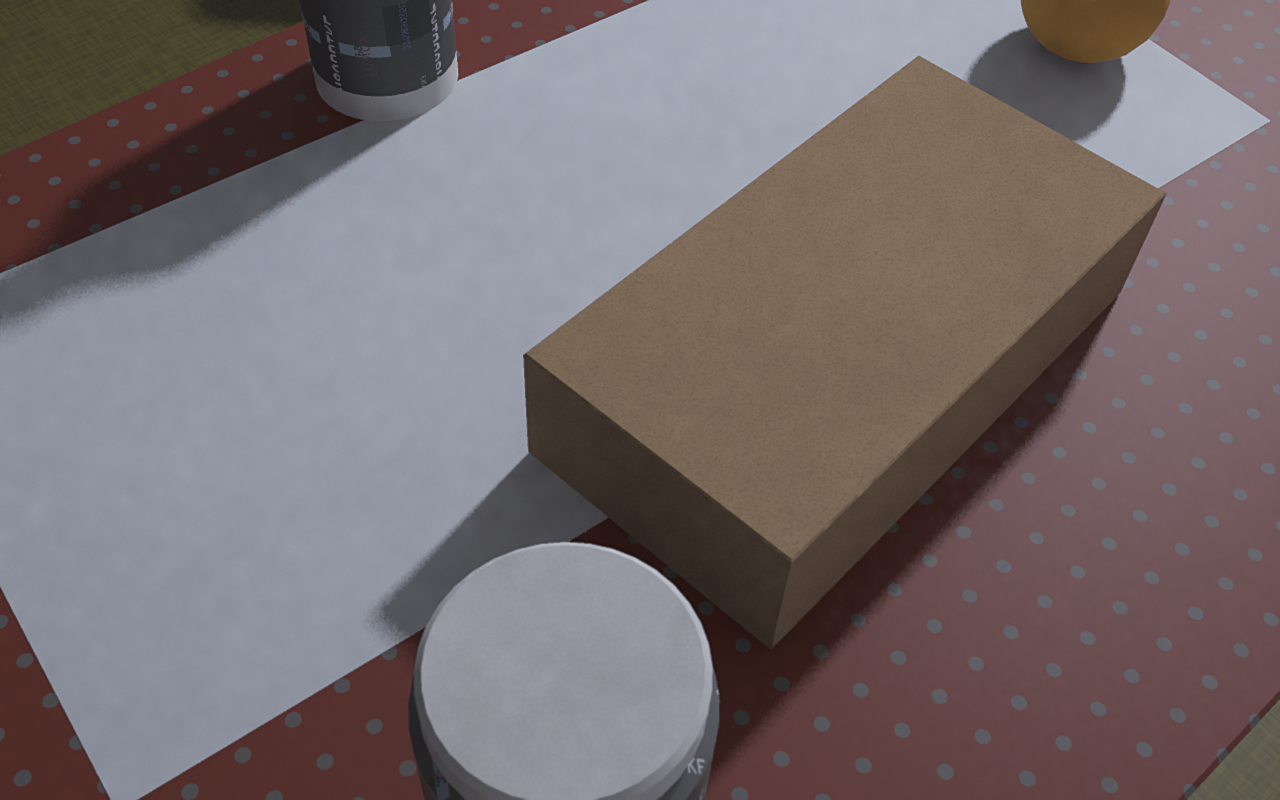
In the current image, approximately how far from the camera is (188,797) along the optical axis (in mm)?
439

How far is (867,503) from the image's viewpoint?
0.463 m

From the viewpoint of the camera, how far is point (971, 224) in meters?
0.529

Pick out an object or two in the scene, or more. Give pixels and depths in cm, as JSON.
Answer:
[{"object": "box", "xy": [833, 339], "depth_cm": 49.0}]

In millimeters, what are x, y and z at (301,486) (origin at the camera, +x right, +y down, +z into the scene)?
(-129, 33, 515)

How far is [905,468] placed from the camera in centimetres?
47.6

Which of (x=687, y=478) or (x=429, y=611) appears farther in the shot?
(x=429, y=611)

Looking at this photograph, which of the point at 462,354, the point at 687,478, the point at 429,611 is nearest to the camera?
the point at 687,478

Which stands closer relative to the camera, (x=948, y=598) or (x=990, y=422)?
(x=948, y=598)

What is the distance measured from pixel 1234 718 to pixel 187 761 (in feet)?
1.172

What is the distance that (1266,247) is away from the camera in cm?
61.4

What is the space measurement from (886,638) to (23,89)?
1.570 meters

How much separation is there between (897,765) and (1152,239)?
0.292 meters

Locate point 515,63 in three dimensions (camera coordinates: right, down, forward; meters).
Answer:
(-0.062, -0.168, 0.675)

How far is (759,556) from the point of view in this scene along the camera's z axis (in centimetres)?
44.5

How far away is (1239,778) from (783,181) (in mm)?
913

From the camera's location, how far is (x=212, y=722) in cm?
45.5

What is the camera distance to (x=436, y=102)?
651 millimetres
